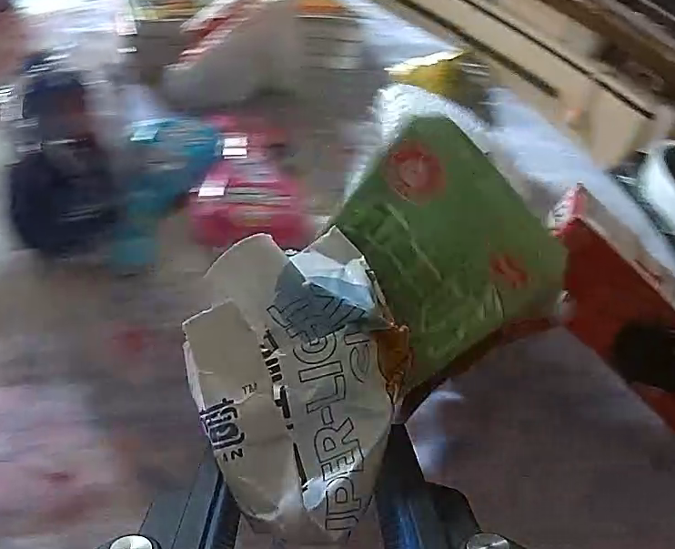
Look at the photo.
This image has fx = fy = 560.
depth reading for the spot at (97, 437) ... 16.2cm.
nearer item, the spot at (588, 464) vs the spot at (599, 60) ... The spot at (588, 464).
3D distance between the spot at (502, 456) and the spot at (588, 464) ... 3.9cm.
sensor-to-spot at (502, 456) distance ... 19.0cm.
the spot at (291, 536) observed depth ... 8.9cm.
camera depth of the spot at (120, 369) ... 18.2cm.
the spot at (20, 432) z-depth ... 15.5cm.
